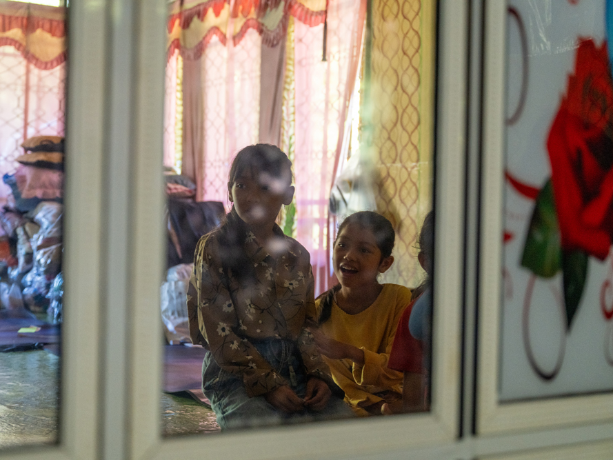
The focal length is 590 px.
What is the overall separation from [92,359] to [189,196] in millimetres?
291

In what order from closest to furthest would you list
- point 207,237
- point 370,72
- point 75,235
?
point 75,235, point 207,237, point 370,72

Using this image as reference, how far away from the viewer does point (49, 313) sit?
867 mm

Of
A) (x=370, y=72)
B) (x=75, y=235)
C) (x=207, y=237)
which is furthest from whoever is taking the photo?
(x=370, y=72)

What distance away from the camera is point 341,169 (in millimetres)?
1149

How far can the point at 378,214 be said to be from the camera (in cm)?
114

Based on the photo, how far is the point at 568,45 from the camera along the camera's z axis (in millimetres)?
1162

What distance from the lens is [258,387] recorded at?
1.01 meters

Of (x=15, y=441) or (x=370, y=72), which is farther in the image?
(x=370, y=72)

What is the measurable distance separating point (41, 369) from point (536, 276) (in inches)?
34.6

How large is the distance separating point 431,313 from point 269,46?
1.89 ft

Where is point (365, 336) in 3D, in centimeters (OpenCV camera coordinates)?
(11, 20, 112)

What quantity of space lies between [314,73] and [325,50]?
0.05 metres

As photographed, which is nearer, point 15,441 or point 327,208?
point 15,441

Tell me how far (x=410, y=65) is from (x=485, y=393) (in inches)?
24.5

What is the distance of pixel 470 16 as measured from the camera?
3.52 feet

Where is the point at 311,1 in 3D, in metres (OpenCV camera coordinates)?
(0.01, -0.42, 1.10)

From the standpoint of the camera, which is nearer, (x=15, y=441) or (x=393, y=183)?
(x=15, y=441)

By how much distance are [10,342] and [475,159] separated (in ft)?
2.74

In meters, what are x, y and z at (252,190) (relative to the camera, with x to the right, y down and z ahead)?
(-0.09, -0.07, 1.03)

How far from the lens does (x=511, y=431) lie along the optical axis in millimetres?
1093

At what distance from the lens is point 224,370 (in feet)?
3.29

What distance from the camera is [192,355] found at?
948mm
